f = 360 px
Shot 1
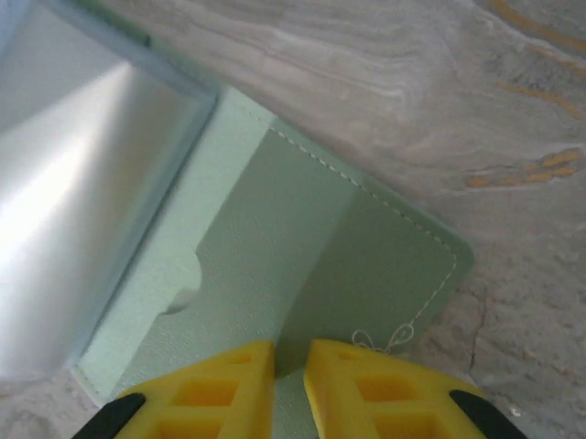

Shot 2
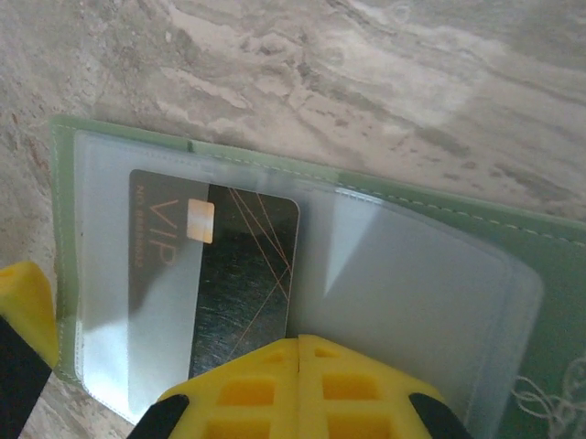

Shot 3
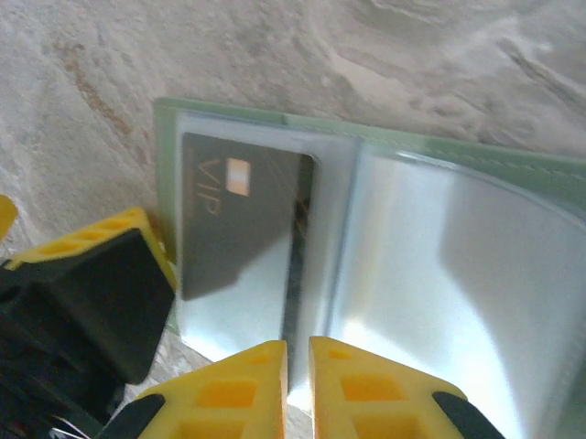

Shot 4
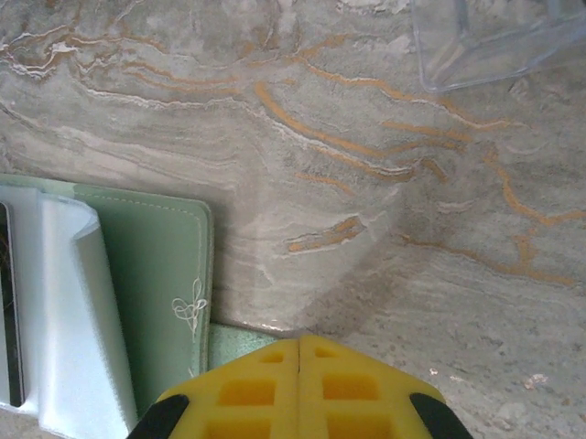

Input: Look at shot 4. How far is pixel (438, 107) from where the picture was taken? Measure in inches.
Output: Approximately 3.7in
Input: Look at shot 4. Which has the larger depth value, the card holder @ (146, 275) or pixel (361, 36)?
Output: The card holder @ (146, 275)
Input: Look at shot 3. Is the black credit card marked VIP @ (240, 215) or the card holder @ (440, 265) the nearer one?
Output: The card holder
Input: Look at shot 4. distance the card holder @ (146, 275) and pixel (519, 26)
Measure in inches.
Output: Approximately 5.1in
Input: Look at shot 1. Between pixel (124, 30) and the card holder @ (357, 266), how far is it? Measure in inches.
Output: Approximately 3.8in
